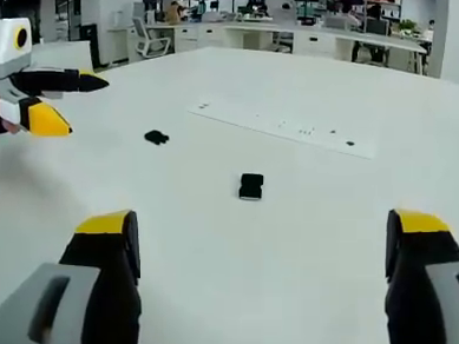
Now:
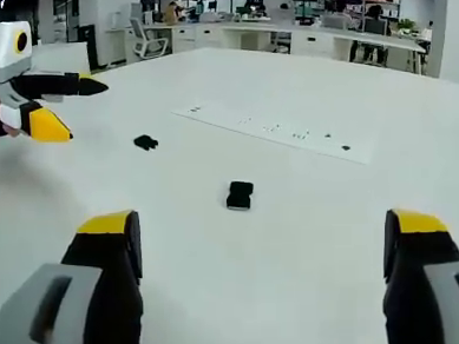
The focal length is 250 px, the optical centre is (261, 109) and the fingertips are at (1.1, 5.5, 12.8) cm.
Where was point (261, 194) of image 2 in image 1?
[269, 187]
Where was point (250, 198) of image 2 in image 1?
[261, 189]
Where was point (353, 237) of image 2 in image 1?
[358, 229]
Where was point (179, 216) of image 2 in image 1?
[190, 208]
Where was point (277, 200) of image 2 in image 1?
[285, 195]
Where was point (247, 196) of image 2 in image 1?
[258, 187]
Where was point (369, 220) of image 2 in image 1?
[372, 216]
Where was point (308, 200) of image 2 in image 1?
[315, 193]
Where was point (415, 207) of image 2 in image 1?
[417, 207]
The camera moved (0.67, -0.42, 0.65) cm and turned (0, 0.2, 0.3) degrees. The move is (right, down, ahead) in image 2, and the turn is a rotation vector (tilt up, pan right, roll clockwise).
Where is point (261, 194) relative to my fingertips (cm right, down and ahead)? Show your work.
In image 1: (269, 187)
Lens distortion: small
Corrected for the turn = (269, 187) rotated by (0, -0.2, -0.3) degrees = (269, 187)
Parallax in x = 269 - 261 = 8 px, too small to triangulate
Estimated depth: about 21.0 cm
Right of the camera: about 0.0 cm
Down from the camera: about 7.5 cm
From the fingertips = (right, down, depth) - fingertips = (0.0, 7.5, 21.0) - (1.1, 5.5, 12.8) = (-1.1, 2.0, 8.2) cm
If I closed now, would that point be between the fingertips? no
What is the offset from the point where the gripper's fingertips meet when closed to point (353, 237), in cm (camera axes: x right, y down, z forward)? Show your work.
In image 1: (358, 229)
Lens distortion: too large to triangulate
Estimated depth: about 16.1 cm
Right of the camera: about 6.9 cm
Down from the camera: about 9.7 cm
From the fingertips = (right, down, depth) - fingertips = (6.9, 9.7, 16.1) - (1.1, 5.5, 12.8) = (5.8, 4.2, 3.3) cm
If I closed now, would that point be between the fingertips? no
